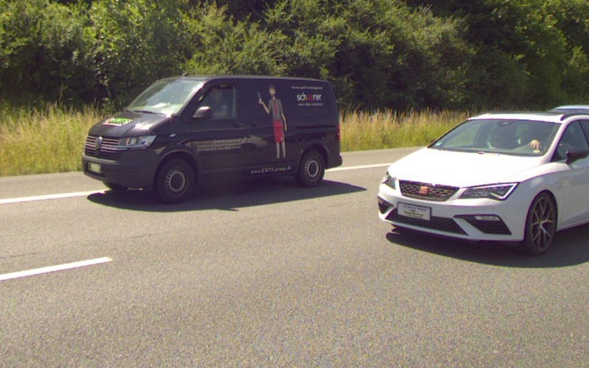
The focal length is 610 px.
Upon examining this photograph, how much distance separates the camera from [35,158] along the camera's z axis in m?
12.8

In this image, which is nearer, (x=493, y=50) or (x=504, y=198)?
(x=504, y=198)

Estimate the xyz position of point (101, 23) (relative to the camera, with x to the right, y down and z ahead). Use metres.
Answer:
(-6.56, -5.21, 19.80)

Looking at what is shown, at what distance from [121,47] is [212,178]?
12.1 meters

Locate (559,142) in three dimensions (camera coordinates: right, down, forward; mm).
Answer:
(2905, -462, 7135)

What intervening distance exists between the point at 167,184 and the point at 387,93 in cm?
2026

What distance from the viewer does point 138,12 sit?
18.1 meters

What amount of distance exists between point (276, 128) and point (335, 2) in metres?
17.9

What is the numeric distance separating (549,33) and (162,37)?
26974 mm

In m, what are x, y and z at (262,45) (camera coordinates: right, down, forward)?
(-1.27, -5.25, 23.82)

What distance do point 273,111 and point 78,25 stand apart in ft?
37.6

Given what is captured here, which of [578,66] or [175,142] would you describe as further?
[578,66]

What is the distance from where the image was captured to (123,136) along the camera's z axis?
345 inches

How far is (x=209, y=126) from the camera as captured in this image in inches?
367

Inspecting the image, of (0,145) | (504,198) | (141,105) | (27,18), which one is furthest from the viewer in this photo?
(27,18)

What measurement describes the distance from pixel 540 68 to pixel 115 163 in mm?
35618

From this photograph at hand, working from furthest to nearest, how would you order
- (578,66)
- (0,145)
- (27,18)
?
(578,66) > (27,18) > (0,145)

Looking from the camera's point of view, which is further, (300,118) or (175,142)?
(300,118)

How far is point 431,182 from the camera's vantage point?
676 centimetres

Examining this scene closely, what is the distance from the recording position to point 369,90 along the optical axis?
26065 mm

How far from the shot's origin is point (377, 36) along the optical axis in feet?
83.5

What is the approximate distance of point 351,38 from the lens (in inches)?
997

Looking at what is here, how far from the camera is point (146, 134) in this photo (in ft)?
28.7
